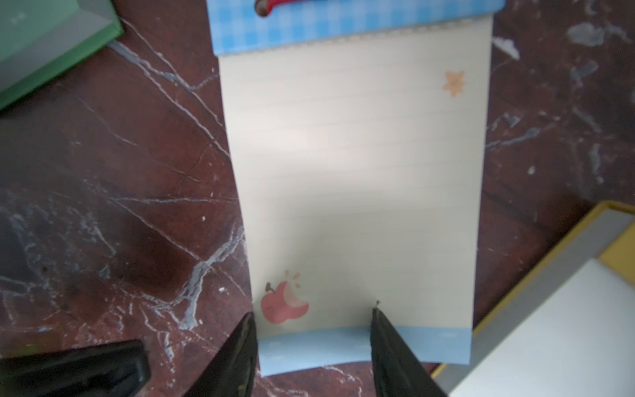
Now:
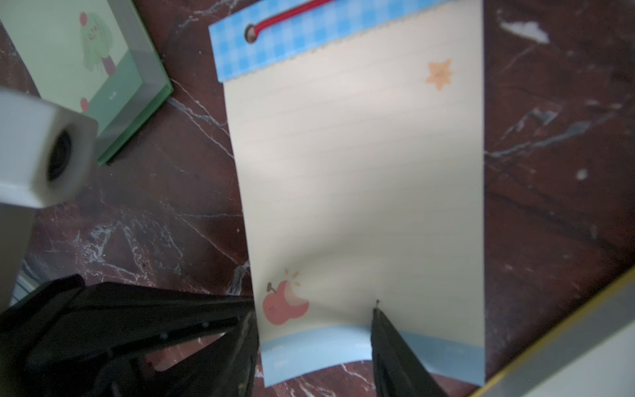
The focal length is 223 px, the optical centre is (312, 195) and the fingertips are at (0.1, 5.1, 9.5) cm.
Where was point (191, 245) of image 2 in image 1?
[131, 239]
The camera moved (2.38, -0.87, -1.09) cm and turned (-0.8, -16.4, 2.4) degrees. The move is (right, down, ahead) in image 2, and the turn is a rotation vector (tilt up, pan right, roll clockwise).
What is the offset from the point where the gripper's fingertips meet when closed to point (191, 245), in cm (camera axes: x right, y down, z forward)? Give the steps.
Match in image 1: (131, 239)
Lens distortion: small
Without the rotation = (131, 239) rotated by (0.8, 16.4, -2.4) degrees = (221, 234)
Parallax in x = 221 - 191 = 30 px
Pixels from centre = 221 - 312 = -91 px
Depth = (focal length * move right - pixels from centre * move ahead) / parallax = (223 * 2.38 - (-91) * (-1.09)) / 30 = (530.74 - 99.19) / 30 = 431.55 / 30 = 14.4 cm
Right of the camera = (x - centre x) * depth / focal length = (191 - 312) * 14.4 / 223 = -7.8 cm
Down from the camera = (y - centre y) * depth / focal length = (245 - 195) * 14.4 / 223 = 3.2 cm
From the fingertips = (right, down, depth) - fingertips = (-7.8, 3.2, 14.4) - (0.1, 5.1, 9.5) = (-7.9, -1.9, 4.9) cm
Between the fingers? no
